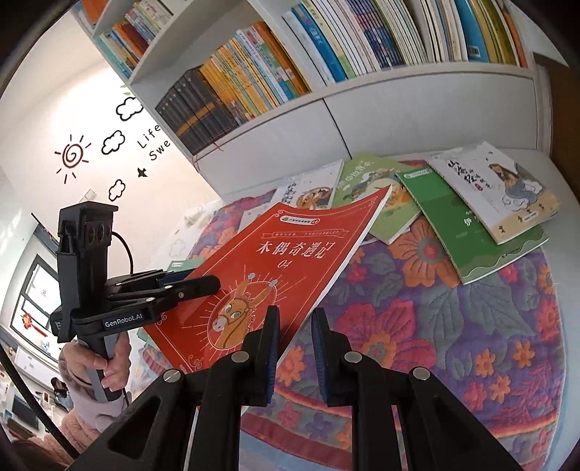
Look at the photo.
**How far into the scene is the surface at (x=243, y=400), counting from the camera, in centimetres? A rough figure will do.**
7

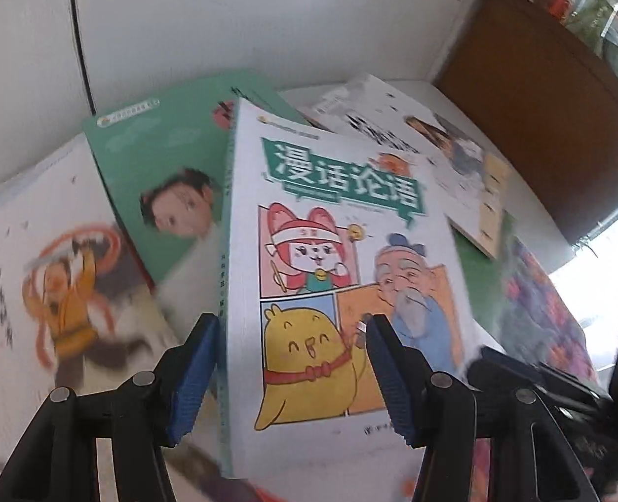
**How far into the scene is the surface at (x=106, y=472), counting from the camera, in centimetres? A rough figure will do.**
10

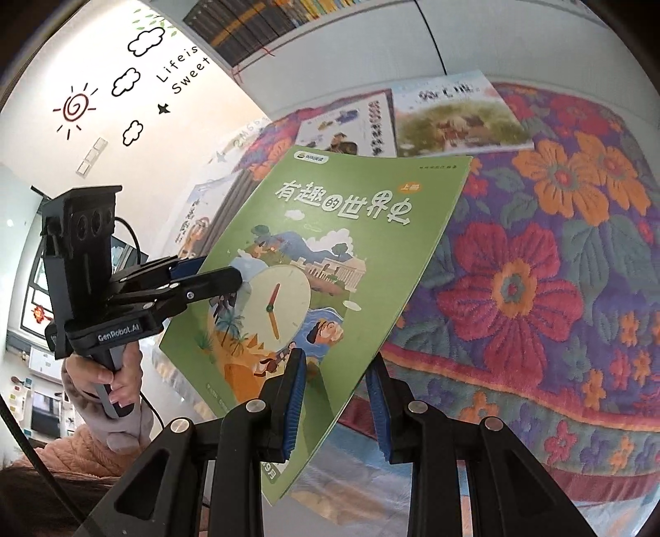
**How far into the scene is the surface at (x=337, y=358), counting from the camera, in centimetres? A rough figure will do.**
12

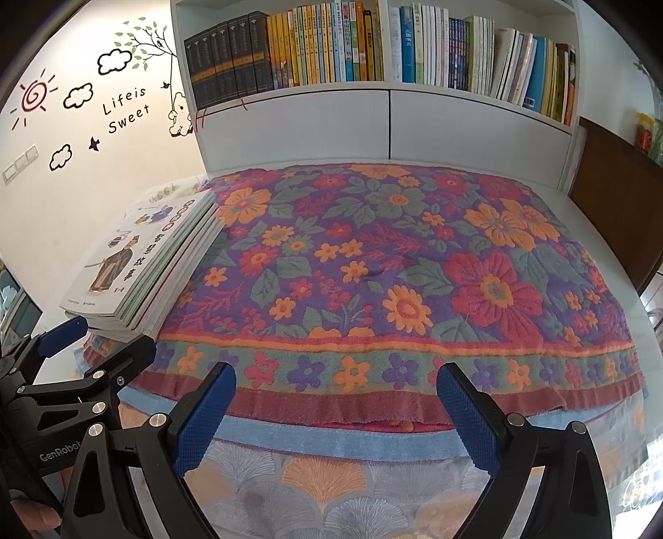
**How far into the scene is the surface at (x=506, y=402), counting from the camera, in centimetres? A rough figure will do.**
16

